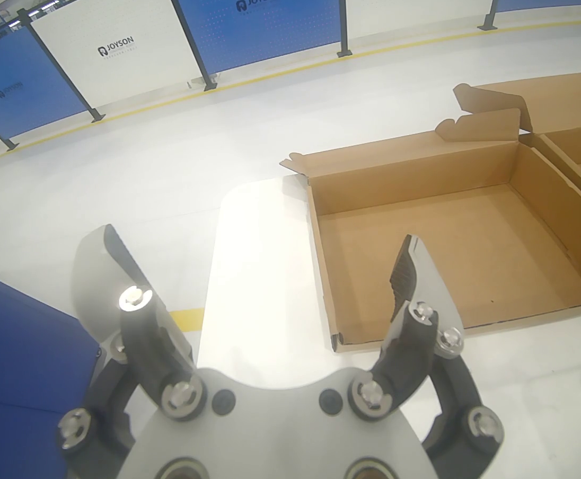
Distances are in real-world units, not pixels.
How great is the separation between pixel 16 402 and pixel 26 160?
3.199 meters

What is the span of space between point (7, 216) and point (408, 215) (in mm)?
3056

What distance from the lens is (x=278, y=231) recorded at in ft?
1.374

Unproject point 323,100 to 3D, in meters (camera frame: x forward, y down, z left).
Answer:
(2.098, -1.185, -0.284)

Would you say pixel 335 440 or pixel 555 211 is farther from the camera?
pixel 555 211

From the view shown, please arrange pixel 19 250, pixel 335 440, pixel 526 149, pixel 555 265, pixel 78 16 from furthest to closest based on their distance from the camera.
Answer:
pixel 78 16
pixel 19 250
pixel 526 149
pixel 555 265
pixel 335 440

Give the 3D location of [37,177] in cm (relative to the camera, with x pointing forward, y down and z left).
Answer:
(227.8, -60.8, 251.0)

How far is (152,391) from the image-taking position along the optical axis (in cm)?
6.7

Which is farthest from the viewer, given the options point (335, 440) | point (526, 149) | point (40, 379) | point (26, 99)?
point (26, 99)

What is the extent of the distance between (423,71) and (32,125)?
4.491 meters

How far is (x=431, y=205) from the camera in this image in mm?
386

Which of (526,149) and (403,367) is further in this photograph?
(526,149)

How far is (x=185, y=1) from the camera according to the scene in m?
2.101

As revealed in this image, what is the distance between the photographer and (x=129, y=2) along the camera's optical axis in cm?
203.8

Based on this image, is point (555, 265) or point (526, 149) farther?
point (526, 149)

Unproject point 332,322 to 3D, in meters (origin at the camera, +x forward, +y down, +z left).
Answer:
(0.248, 0.079, -0.040)

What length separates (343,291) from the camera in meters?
0.332

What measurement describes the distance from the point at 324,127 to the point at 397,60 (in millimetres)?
1281

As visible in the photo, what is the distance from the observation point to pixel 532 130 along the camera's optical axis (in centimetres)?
35.2

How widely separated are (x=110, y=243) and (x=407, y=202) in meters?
0.402

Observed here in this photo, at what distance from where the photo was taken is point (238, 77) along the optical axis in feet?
9.082

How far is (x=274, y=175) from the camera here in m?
1.634

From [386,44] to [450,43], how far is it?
629mm
